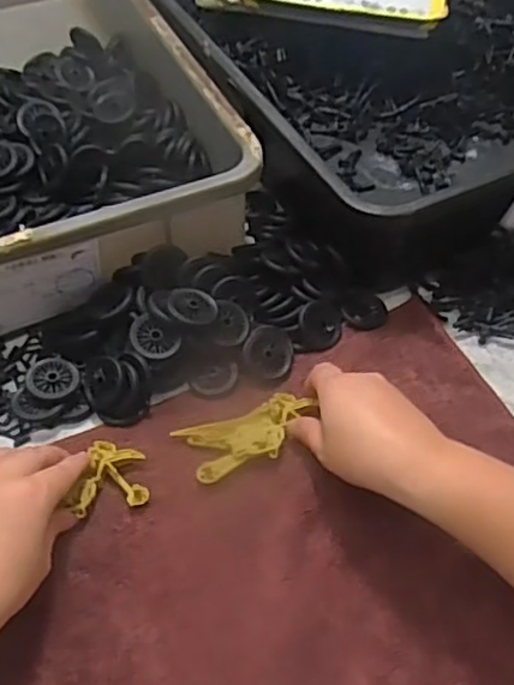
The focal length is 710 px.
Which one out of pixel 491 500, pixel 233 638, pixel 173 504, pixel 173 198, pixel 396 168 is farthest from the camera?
pixel 396 168

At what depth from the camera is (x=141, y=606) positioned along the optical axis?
427mm

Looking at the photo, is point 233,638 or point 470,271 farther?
point 470,271

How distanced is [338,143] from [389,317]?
23.6 cm

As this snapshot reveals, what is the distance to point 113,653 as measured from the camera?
408 mm

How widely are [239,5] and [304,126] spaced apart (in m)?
0.124

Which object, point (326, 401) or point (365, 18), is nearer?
point (326, 401)

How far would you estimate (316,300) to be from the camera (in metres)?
0.563

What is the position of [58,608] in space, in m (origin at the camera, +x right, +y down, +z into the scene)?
(-0.122, 0.163, 0.424)

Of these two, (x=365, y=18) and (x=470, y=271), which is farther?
(x=365, y=18)

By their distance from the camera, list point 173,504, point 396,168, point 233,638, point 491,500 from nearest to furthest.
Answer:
point 491,500
point 233,638
point 173,504
point 396,168

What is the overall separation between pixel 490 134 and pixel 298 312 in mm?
335

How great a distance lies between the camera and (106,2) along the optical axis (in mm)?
900

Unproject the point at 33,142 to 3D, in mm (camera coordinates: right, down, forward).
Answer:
(-198, -175, 672)

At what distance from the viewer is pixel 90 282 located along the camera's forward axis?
0.568 meters

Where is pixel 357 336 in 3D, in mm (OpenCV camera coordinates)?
(81, -4, 565)

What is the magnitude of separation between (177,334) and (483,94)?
46.5 centimetres

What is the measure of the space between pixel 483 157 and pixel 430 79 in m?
0.109

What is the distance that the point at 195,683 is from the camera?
39.5cm

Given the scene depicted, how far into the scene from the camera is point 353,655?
0.392 meters

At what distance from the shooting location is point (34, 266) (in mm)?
529

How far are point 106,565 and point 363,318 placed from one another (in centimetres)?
27.8

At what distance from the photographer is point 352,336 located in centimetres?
56.5
